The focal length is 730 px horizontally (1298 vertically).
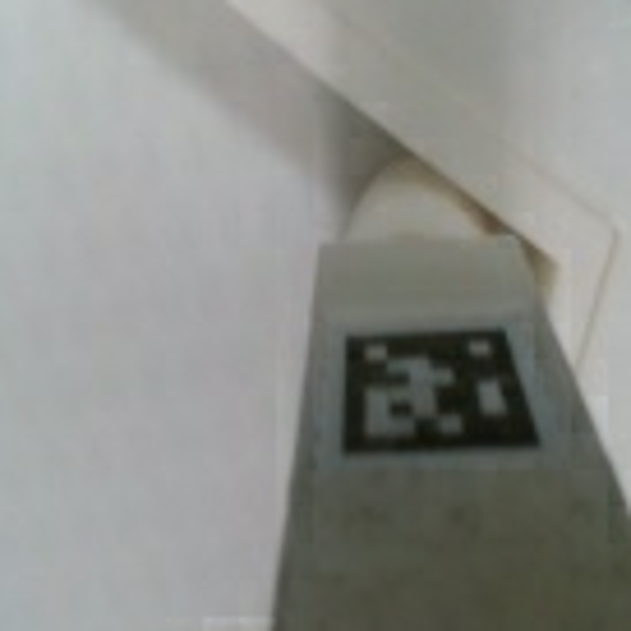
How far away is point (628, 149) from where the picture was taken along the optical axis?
0.369ft

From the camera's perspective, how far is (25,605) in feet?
0.58

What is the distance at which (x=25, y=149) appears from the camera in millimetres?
161

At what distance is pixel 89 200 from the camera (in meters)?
0.16

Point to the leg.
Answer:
(449, 499)

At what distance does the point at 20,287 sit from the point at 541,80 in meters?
0.11

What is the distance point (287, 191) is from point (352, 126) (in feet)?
0.05

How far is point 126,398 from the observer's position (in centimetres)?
16.5

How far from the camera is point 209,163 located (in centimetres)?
15.3

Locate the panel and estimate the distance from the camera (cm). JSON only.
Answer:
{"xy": [149, 269], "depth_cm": 15.9}

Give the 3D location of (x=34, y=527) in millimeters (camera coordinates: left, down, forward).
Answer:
(63, 27, 174)

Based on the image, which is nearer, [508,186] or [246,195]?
[508,186]

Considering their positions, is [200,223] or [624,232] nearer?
[624,232]

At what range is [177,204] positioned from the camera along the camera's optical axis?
0.16m

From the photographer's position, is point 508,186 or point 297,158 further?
point 297,158

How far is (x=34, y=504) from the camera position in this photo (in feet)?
0.57

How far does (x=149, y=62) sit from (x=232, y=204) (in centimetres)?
2.3

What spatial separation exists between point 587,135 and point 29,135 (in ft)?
0.37

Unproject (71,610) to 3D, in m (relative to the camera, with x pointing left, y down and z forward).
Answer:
(0.056, 0.038, 0.175)
